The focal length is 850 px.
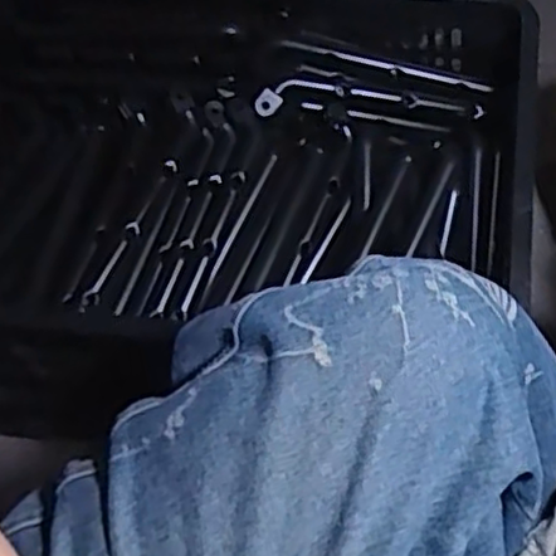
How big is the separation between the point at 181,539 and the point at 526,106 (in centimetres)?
40.2

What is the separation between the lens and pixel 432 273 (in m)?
0.454

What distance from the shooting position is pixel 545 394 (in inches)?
21.59

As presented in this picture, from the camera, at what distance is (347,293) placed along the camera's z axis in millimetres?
453

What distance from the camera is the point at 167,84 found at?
0.793m

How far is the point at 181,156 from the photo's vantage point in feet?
2.536

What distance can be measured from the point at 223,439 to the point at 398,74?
0.445 m

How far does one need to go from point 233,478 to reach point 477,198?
401 mm

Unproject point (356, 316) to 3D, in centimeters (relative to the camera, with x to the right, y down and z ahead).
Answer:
(4.1, 1.9, 44.4)

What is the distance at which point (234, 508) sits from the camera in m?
0.444

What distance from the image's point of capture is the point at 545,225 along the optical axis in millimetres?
943

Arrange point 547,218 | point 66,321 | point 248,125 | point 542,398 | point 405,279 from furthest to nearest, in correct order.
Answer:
point 547,218 > point 248,125 > point 66,321 > point 542,398 > point 405,279

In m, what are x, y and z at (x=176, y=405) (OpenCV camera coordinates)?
(-0.051, 0.065, 0.477)

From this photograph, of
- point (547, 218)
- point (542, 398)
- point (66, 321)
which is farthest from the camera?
point (547, 218)

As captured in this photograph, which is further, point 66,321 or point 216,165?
point 216,165

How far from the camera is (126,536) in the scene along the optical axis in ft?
1.526

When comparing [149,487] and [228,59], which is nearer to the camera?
[149,487]

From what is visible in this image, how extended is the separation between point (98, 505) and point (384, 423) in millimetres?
160

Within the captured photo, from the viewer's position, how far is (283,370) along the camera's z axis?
1.453ft

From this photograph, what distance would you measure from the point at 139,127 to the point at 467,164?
0.303m

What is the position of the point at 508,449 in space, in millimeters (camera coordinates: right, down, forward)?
(116, 85, 431)

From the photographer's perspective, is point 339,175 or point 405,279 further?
point 339,175

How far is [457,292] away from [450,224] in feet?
1.045
